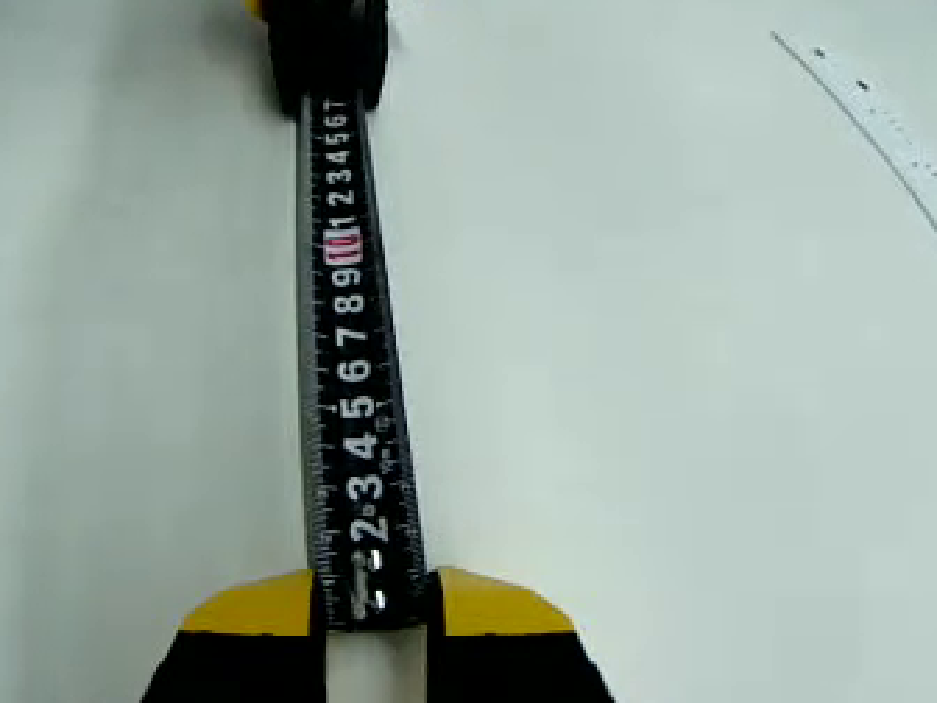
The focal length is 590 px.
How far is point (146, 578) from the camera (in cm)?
12.6
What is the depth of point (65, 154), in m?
0.220
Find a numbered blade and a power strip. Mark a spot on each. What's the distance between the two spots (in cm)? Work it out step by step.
Numbered blade: pixel (363, 528), depth ~ 12.0 cm
Power strip: pixel (860, 99), depth ~ 24.6 cm
Difference across the image ~ 32.6 cm
Depth difference = 24.6 - 12.0 = 12.6 cm
Straight-line distance = sqrt(difference across the image**2 + depth difference**2) = sqrt(32.6**2 + 12.6**2) = 35.0 cm
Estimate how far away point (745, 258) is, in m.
0.179
